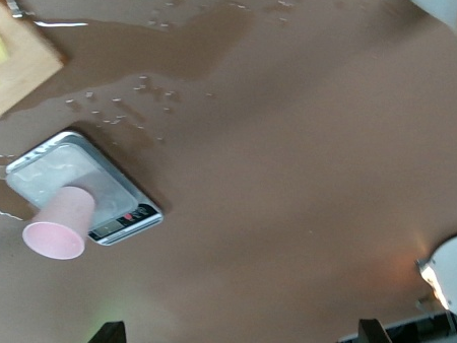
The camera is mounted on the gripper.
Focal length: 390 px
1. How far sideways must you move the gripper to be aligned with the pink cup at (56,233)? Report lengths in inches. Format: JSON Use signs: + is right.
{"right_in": -10.4}
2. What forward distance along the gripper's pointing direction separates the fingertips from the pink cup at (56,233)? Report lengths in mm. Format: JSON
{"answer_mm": 347}
